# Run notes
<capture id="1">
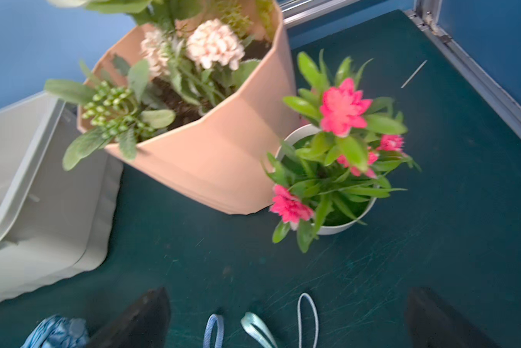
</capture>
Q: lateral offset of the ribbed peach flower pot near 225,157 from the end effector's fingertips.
Roughly 51 millimetres to the left.
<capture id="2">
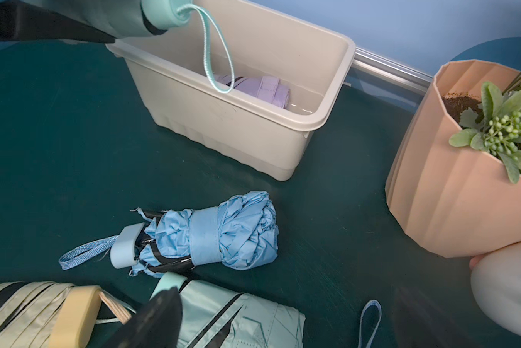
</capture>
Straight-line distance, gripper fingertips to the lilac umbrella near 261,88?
About 416 millimetres.
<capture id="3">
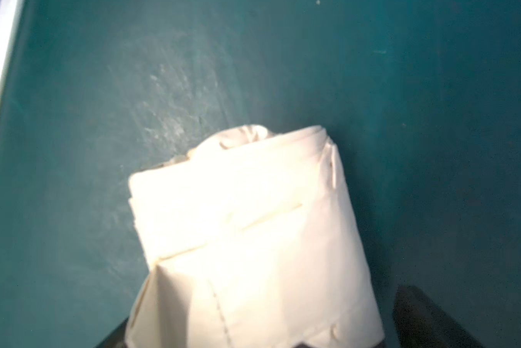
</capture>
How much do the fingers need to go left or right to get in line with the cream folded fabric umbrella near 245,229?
I'd say 10 millimetres to the left.
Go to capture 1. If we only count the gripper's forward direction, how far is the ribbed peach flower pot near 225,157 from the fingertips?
Close to 137 millimetres.
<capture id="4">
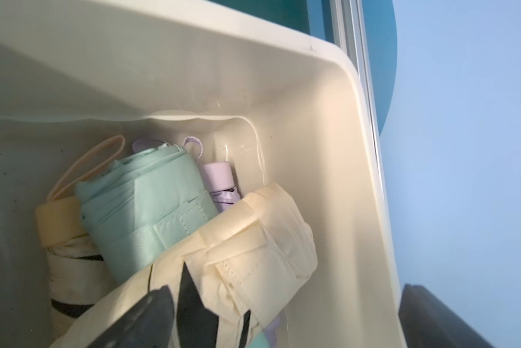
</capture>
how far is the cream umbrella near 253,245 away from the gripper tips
Estimated at 35 millimetres.
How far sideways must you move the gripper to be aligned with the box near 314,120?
Approximately 21 millimetres to the right.
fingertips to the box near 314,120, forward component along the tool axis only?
Estimated 118 millimetres.
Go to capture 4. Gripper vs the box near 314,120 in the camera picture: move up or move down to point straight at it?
Needs to go up.
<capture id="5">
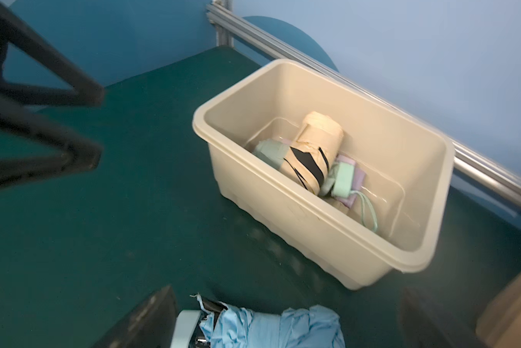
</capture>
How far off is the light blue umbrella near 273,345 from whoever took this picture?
About 255 millimetres.
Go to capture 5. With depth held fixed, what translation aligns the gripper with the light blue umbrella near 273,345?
11 millimetres to the left and 177 millimetres down should do it.
